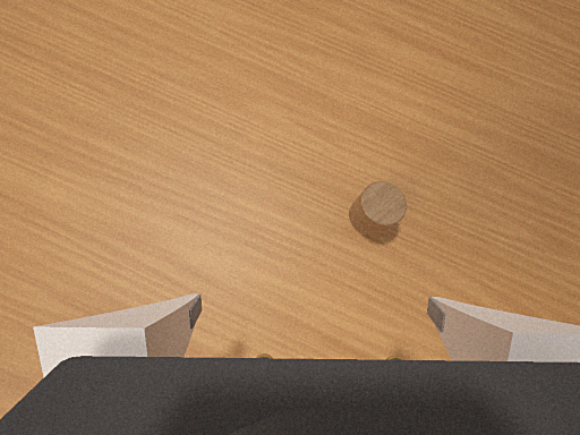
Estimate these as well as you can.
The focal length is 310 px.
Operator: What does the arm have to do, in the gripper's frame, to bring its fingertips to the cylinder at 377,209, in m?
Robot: 0.051 m right, 0.022 m up, 0.096 m forward
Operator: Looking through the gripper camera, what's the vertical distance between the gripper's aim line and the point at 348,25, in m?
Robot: 0.183 m up
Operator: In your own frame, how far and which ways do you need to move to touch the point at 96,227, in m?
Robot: 0.154 m left, 0.007 m up, 0.098 m forward
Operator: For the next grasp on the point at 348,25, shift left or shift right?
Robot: Right
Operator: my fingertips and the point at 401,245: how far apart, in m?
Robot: Approx. 0.142 m
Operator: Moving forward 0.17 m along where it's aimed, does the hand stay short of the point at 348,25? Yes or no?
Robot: Yes
